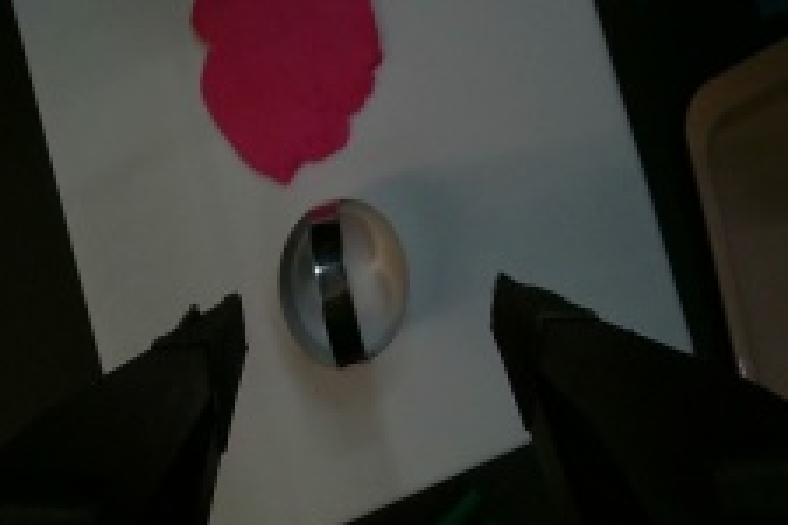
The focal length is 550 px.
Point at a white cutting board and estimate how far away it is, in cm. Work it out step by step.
Location: (495, 134)
Endpoints: (64, 198), (604, 47)
Span in the image = √((604 - 64)² + (198 - 47)²) = 561 px
True span ≈ 26.2 cm
Distance = focal length × true span / span in the image = 550 × 26.2 / 561 = 25.7 cm
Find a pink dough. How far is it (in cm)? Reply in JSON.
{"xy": [285, 15], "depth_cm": 26.1}
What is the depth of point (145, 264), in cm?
26.2
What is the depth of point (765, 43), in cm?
25.1
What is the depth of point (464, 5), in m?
0.26
